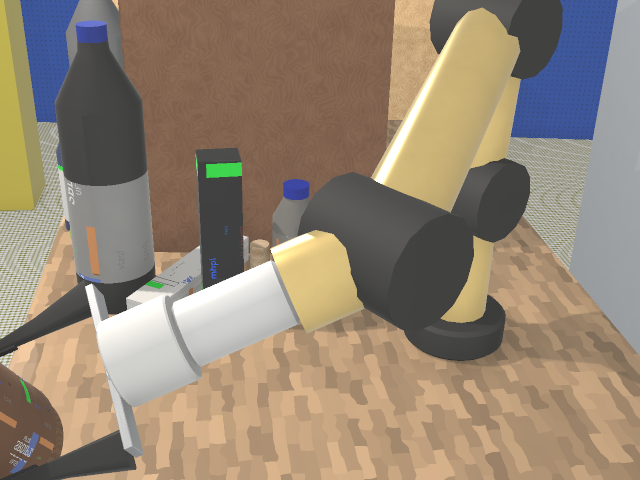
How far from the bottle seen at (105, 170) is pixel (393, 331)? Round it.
Straight line: 14 inches.
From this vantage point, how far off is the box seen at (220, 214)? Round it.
I'd estimate 33 inches.
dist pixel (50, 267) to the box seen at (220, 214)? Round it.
The distance is about 11 inches.
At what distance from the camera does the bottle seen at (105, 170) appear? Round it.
Maybe 33 inches.
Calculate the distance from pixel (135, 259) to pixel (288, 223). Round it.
I get 7 inches.
